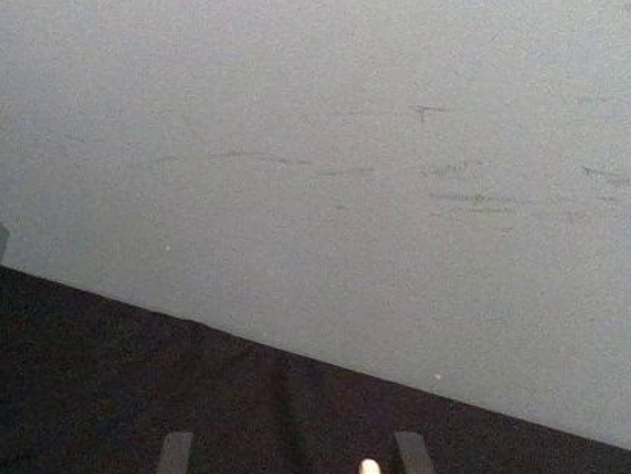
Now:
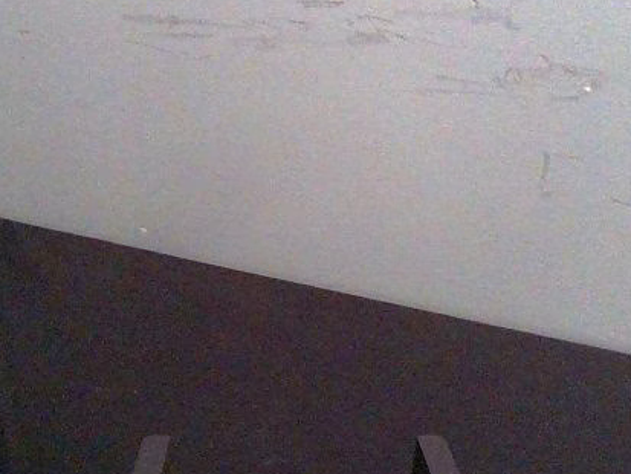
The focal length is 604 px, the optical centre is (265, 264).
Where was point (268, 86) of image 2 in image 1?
[573, 255]
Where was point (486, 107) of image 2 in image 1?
out of view
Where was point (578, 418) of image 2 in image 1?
out of view
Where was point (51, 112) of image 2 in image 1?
[358, 272]
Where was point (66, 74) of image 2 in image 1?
[375, 241]
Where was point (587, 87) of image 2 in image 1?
out of view
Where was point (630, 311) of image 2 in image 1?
out of view
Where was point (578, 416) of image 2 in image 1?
out of view
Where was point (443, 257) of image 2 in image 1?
out of view
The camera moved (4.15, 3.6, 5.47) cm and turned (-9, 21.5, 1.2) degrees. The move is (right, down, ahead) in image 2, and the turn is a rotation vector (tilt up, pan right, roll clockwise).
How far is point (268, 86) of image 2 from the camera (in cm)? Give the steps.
Match in image 1: (573, 255)
Lens distortion: small
Without the rotation = (573, 255) rotated by (9, -21.5, -1.2) degrees = (324, 160)
Shift in y = 160 - 86 = 74 px
Pixels from centre = 160 - 264 = -104 px
Depth = (focal length * move down - pixels from centre * move ahead) / shift = (604 * 3.6 - (-104) * 5.47) / 74 = (2174.4 - (-568.88)) / 74 = 2743.28 / 74 = 37.1 cm
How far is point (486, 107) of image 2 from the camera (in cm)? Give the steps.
Match in image 1: out of view, so can't triangulate
Depth ≈ 33.6 cm
